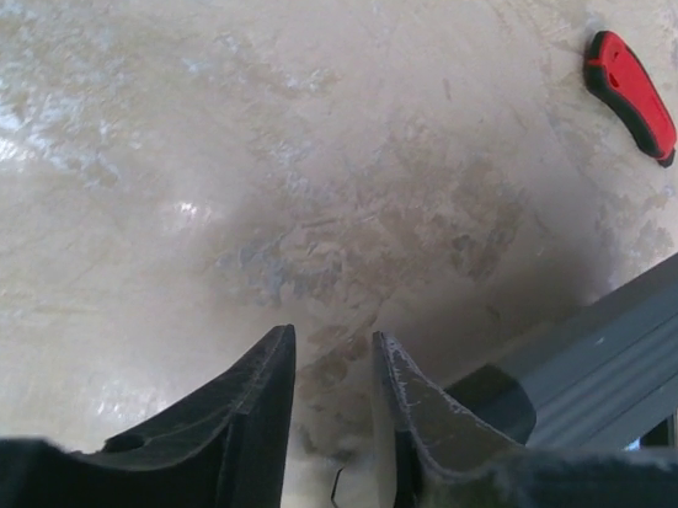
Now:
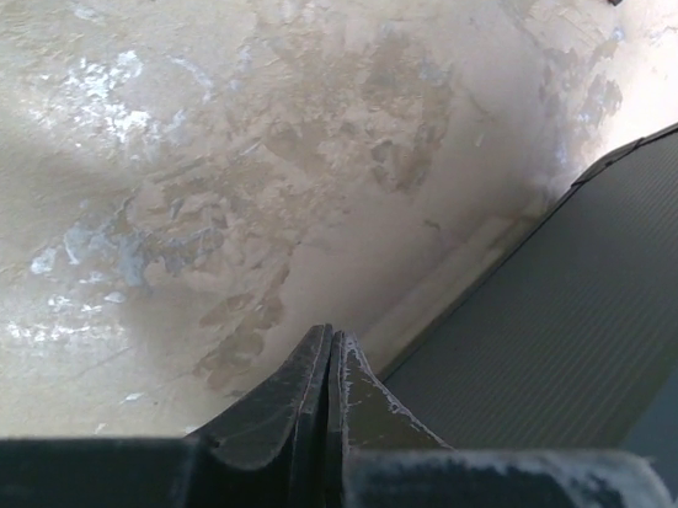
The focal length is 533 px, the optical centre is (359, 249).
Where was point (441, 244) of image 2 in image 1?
[499, 331]
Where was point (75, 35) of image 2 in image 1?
[281, 126]
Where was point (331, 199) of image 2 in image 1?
[417, 270]
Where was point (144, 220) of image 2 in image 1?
[289, 251]
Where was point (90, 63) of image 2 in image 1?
[285, 144]
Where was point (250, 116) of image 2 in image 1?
[372, 196]
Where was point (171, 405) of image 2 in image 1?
hidden
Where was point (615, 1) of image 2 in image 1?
[665, 164]
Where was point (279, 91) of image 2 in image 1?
[395, 184]
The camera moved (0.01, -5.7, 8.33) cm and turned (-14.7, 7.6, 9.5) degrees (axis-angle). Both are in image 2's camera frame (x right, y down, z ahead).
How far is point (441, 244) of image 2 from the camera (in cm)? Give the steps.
In image 1: (499, 331)
Lens distortion: small
Corrected for the turn = (499, 331) rotated by (14.7, -7.6, -9.5) degrees = (425, 176)
Disparity in y = 176 - 244 = -68 px
Pixels from centre = 176 - 249 = -73 px
Depth = (focal length * move down - pixels from centre * move ahead) / disparity = (533 * (-5.7) - (-73) * 8.33) / (-68) = (-3038.1 - (-608.09)) / (-68) = -2430.01 / (-68) = 35.7 cm
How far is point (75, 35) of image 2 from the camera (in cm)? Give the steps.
In image 1: (281, 126)
Lens distortion: small
Corrected for the turn = (281, 126) rotated by (14.7, -7.6, -9.5) degrees = (161, -14)
Disparity in x = 161 - 75 = 86 px
Pixels from centre = 161 - 359 = -198 px
Depth = (focal length * move right - pixels from centre * move ahead) / disparity = (533 * 0.01 - (-198) * 8.33) / 86 = (5.33 - (-1649.34)) / 86 = 1654.67 / 86 = 19.2 cm
